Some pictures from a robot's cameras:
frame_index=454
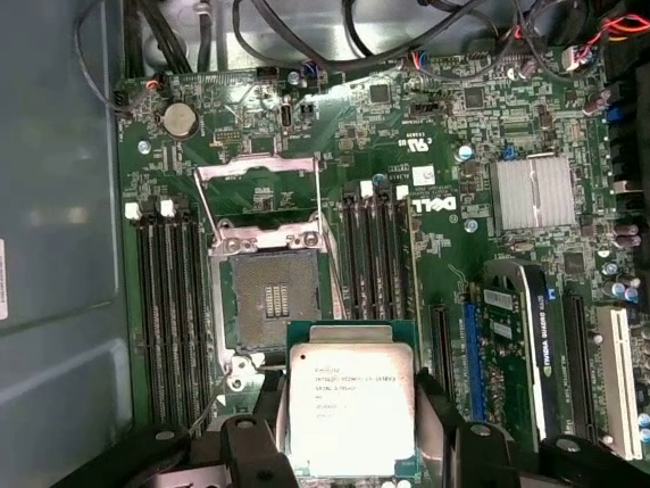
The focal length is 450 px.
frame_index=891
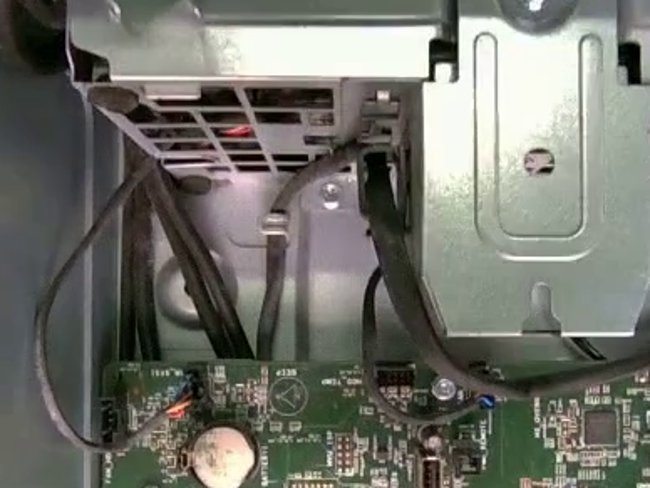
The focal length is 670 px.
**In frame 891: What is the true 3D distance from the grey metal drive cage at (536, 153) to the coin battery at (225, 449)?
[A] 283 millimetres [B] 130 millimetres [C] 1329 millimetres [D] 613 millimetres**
B

